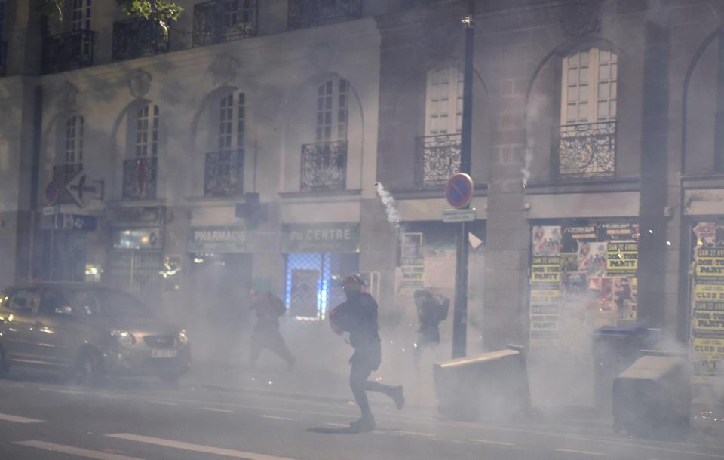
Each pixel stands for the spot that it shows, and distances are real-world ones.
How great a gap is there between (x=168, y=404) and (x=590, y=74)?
9478 mm

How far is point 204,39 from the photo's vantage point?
901 inches

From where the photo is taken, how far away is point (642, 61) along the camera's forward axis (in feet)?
54.1

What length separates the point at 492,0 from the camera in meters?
18.3

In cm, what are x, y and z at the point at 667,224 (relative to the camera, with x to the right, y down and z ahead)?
(491, -9, 1606)

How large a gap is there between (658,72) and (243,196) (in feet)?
31.4

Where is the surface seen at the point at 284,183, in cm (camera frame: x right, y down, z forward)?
(-166, -100, 2153)

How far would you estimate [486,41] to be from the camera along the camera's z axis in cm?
1839

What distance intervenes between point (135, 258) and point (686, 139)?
45.9 ft

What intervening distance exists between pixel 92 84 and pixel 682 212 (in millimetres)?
15719

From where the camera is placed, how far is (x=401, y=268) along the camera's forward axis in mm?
19469

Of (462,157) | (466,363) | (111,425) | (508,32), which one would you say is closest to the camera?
(111,425)

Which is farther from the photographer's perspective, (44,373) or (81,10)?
(81,10)

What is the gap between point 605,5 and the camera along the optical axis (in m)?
17.0

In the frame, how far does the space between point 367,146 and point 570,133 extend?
4.43 metres

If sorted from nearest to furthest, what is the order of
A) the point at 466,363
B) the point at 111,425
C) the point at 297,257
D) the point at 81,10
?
the point at 111,425 → the point at 466,363 → the point at 297,257 → the point at 81,10

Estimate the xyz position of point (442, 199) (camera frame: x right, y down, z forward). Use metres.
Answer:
(1.51, -0.58, 18.86)

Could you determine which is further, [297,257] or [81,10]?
[81,10]

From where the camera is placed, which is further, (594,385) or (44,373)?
(44,373)

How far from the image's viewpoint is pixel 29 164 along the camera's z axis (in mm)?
27125

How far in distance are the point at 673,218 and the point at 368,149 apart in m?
6.51

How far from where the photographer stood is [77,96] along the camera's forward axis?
85.4 feet

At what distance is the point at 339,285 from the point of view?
67.9 feet
